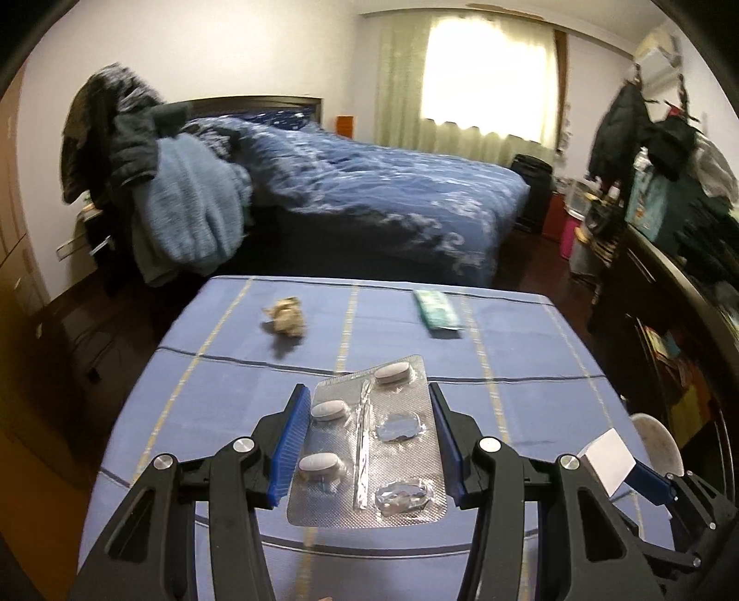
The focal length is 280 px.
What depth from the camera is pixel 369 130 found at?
9.556 ft

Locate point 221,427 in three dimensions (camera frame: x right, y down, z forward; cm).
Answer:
(-12.5, 9.5, 21.1)

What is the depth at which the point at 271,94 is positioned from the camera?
1845mm

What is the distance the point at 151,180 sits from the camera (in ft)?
1.340

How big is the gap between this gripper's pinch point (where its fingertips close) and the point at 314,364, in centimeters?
16.0

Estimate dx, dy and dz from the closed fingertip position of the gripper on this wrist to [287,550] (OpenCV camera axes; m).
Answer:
(-0.051, 0.123, 0.008)

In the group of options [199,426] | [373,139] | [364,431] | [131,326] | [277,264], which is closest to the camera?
[364,431]

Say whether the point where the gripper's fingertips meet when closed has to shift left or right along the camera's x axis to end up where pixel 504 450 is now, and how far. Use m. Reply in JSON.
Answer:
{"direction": "right", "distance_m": 0.042}

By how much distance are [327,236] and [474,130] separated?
2763mm

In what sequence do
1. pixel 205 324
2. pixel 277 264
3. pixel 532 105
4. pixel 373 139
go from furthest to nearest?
pixel 373 139
pixel 532 105
pixel 277 264
pixel 205 324

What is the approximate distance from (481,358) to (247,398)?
0.824 ft

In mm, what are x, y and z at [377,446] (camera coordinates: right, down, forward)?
(5, 47, 96)

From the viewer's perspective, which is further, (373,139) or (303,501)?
(373,139)

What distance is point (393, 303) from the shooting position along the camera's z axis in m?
0.376

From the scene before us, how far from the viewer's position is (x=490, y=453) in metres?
0.069

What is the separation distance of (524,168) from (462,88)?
114.1 cm

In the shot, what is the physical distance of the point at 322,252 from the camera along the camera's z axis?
0.680 metres

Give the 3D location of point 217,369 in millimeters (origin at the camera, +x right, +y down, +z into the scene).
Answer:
(-153, 53, 263)

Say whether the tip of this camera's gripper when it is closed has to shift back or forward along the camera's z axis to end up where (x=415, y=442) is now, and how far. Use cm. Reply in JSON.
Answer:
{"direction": "back", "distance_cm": 3.8}

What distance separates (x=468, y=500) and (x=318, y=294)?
1.130ft

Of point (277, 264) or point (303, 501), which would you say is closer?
point (303, 501)

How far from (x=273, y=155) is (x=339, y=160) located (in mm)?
243

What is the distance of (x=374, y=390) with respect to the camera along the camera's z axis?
0.119 m

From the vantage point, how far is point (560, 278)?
1673 mm

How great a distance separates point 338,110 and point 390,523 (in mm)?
3556

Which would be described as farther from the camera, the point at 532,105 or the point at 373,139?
the point at 373,139

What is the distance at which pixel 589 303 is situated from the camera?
4.673ft
